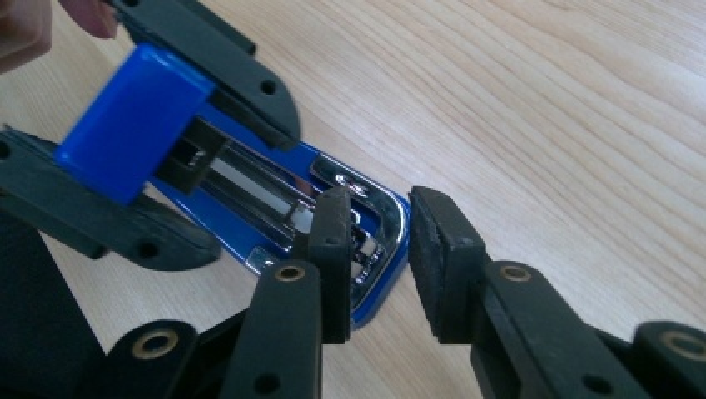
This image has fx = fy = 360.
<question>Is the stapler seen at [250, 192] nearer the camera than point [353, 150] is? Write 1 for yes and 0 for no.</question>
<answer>1</answer>
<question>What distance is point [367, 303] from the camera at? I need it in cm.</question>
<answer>13.4 cm</answer>
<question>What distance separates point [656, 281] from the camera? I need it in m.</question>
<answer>0.126 m</answer>
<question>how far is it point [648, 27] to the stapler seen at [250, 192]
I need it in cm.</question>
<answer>18.5 cm</answer>
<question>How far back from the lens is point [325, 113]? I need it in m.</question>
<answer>0.173 m</answer>
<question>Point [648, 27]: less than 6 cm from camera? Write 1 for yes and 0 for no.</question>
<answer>0</answer>
